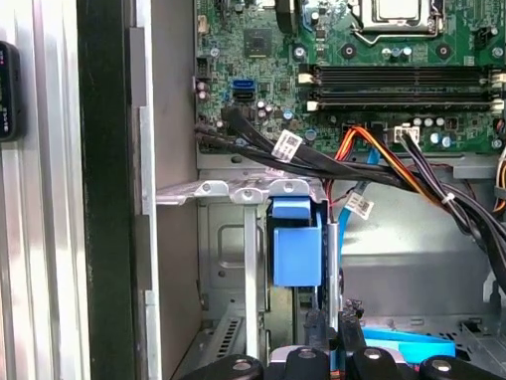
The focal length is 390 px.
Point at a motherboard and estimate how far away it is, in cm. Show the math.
Position in the image: (329, 31)
Endpoints: (197, 41), (504, 41)
Size in pixels = 504 − 197 = 307 px
Actual size ≈ 24.3 cm
Depth = focal length × actual size / size in pixels = 390 × 24.3 / 307 = 30.9 cm
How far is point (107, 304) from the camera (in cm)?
15.7
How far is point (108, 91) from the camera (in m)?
0.152
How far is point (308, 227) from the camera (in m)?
0.177
